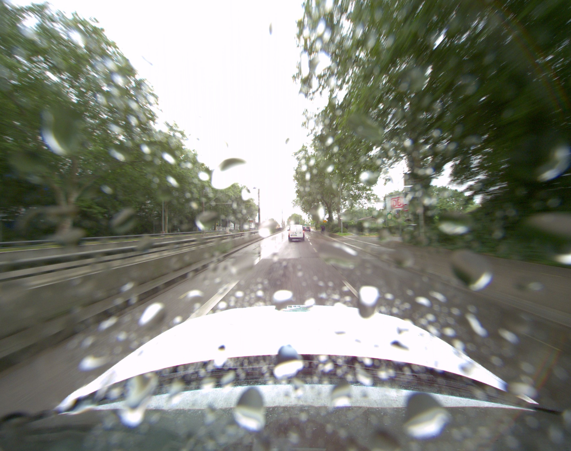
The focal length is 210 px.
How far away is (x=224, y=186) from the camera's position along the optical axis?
2361 inches

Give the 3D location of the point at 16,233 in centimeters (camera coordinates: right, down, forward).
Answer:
(-3547, 122, 2775)

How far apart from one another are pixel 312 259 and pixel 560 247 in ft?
27.8

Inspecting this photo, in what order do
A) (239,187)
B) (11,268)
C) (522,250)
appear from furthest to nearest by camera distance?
(239,187), (11,268), (522,250)

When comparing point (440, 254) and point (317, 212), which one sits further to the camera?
point (317, 212)

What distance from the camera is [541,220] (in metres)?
7.61

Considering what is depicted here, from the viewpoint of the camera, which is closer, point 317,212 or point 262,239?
point 262,239

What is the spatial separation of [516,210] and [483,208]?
130 centimetres

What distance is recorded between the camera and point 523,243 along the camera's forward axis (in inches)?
328

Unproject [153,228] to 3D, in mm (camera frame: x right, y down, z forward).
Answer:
(-34044, 1005, 53614)

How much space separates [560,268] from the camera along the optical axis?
6.40 m

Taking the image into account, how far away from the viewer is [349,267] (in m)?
7.90

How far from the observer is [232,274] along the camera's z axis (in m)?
6.82

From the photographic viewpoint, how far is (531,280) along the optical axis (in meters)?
5.36

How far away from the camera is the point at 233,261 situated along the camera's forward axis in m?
9.50

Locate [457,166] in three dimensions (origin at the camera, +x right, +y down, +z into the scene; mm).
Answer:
(6348, -2136, 8056)

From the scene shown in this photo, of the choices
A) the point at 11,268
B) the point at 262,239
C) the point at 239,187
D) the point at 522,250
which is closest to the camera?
the point at 522,250

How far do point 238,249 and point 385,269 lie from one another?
9.15 metres

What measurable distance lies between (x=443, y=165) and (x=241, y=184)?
7081 centimetres

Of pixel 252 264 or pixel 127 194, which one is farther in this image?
pixel 127 194

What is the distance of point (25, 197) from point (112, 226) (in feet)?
62.1

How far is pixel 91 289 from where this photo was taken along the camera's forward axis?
13.3 feet

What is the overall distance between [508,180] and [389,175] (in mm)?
19471
